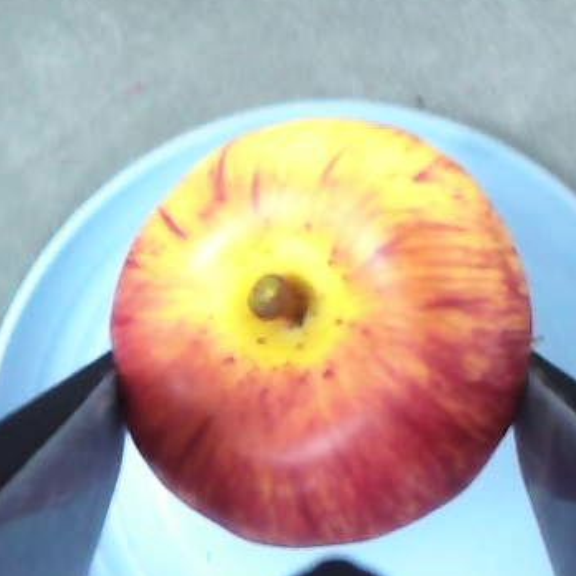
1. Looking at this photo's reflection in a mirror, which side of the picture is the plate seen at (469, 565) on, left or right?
Left.
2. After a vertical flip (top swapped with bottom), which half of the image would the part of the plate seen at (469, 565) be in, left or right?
Right.
